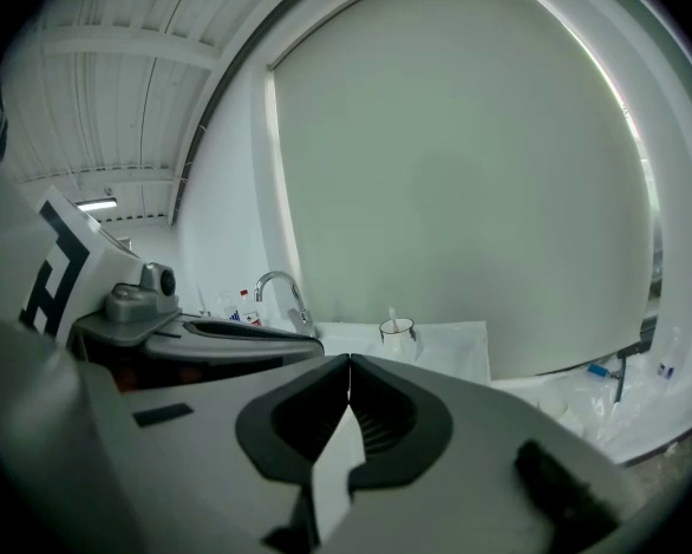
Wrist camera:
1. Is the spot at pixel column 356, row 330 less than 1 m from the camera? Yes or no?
Yes.
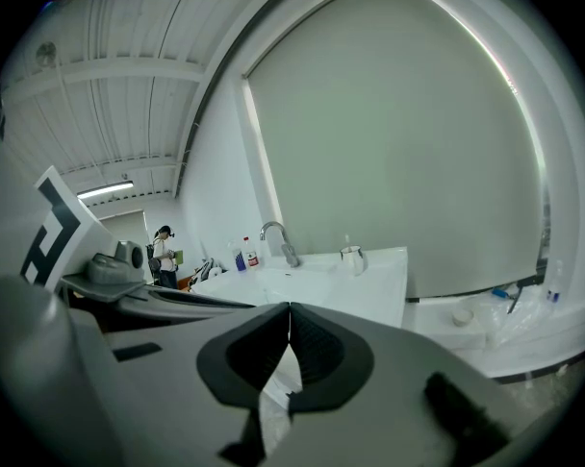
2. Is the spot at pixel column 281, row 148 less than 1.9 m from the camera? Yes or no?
Yes.
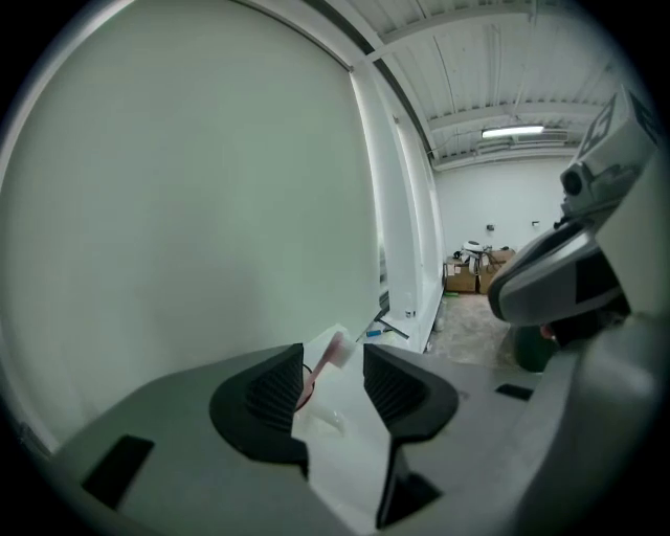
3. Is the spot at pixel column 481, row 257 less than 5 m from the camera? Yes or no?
Yes.
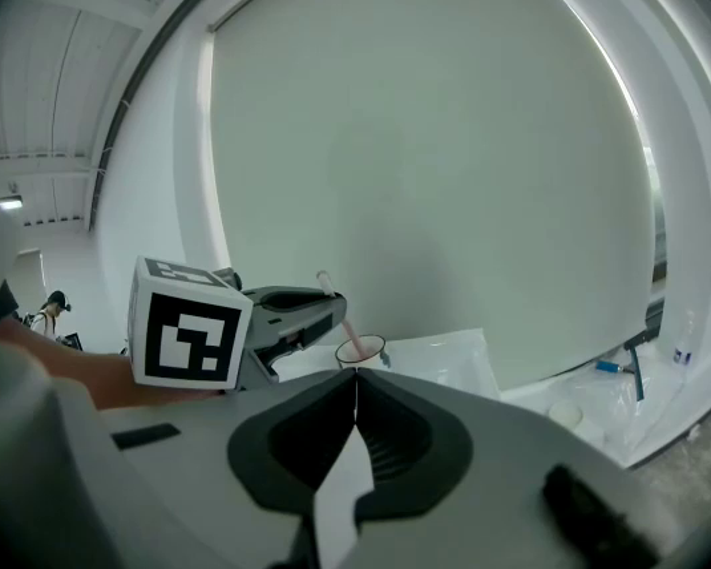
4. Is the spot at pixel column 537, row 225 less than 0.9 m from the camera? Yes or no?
Yes.
